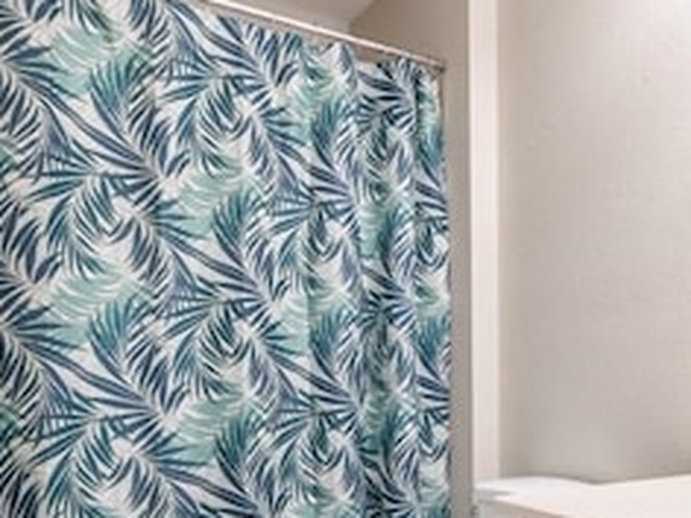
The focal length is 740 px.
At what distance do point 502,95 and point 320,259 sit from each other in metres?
0.68

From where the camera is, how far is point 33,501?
1.74m

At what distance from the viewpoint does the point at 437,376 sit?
2.09 m

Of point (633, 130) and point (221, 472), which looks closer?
point (633, 130)

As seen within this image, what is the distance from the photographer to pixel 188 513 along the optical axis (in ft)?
6.14

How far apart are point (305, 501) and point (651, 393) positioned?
37.4 inches

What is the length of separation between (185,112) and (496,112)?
0.79 m

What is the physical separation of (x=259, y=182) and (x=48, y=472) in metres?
0.83

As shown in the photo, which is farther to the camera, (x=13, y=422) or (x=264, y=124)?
(x=264, y=124)

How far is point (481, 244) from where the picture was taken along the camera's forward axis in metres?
2.09

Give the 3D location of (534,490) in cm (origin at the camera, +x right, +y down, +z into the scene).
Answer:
(44, 54, 164)

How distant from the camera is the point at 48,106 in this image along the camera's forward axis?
1930 millimetres

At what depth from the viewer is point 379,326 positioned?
7.02 feet

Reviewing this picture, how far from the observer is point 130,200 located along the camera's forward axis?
1.95m

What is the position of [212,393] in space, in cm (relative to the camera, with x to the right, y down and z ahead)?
(-30, 34, 195)

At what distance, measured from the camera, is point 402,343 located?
207 cm

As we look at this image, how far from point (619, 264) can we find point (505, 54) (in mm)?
783

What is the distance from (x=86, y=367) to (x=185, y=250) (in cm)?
35

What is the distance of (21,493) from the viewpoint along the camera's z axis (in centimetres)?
176

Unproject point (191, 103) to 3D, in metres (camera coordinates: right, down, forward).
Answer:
(-0.32, -0.35, 2.05)
